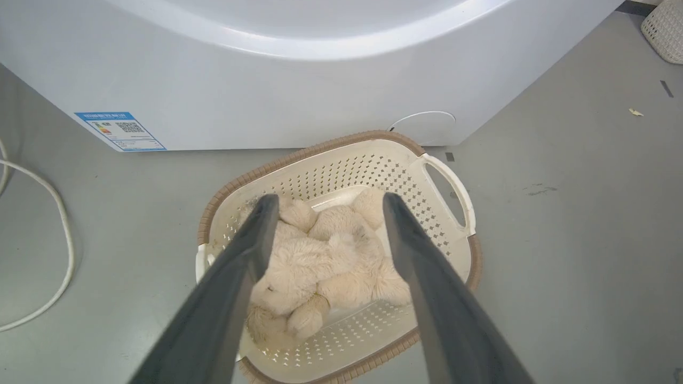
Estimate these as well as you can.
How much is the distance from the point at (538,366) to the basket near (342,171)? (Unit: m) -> 0.460 meters.
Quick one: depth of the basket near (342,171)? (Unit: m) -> 0.400 meters.
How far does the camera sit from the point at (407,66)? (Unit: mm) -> 291 millimeters.
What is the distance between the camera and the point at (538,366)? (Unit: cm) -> 41.1 centimeters.
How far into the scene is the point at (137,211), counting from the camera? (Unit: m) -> 0.421 meters.
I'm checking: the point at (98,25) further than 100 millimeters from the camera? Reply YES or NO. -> YES.
